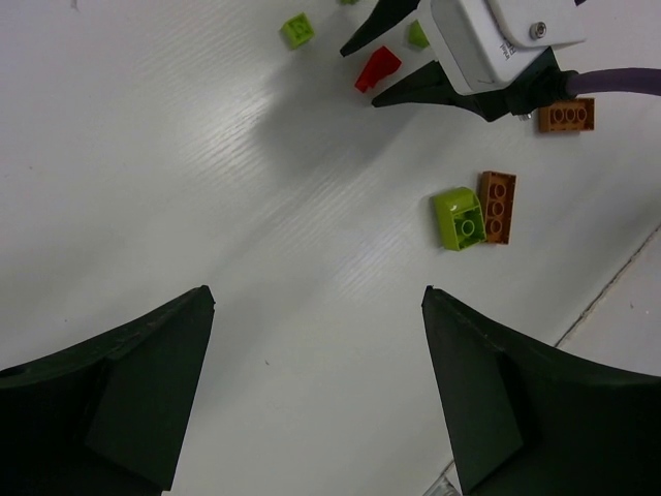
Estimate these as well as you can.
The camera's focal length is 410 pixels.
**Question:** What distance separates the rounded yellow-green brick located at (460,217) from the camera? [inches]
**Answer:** roughly 13.5 inches

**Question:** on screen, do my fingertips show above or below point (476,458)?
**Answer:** above

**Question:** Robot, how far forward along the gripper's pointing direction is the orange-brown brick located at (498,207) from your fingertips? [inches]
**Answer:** roughly 7.1 inches

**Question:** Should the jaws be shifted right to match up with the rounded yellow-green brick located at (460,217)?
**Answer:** yes

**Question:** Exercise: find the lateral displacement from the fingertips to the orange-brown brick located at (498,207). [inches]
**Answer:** right by 6.2 inches

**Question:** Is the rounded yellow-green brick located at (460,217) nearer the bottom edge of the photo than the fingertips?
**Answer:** no

